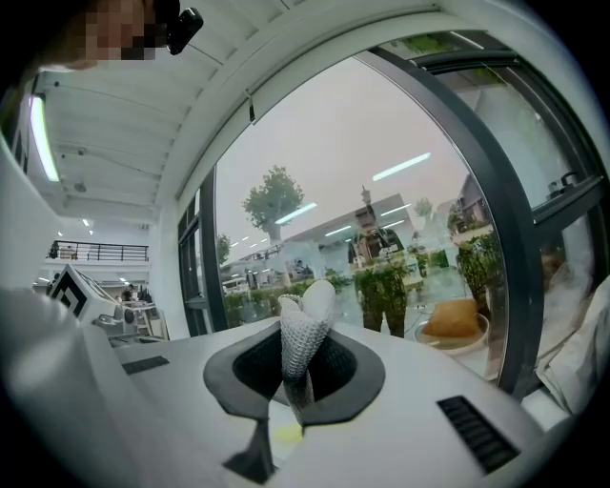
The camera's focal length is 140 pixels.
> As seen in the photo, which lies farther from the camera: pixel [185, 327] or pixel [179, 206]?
pixel [179, 206]
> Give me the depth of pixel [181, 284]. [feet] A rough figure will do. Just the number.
5
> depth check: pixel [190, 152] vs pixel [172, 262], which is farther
pixel [172, 262]
